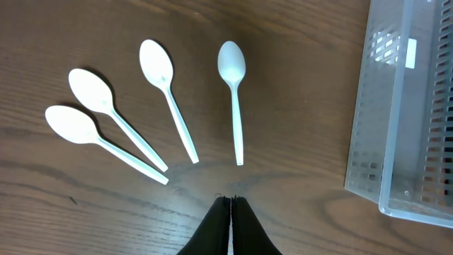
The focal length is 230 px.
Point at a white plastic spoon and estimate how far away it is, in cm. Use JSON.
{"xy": [90, 88], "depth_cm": 29.1}
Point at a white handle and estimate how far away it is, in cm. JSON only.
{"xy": [132, 161], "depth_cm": 29.2}
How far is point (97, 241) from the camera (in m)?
0.283
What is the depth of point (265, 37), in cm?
32.3
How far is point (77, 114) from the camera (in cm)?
28.6
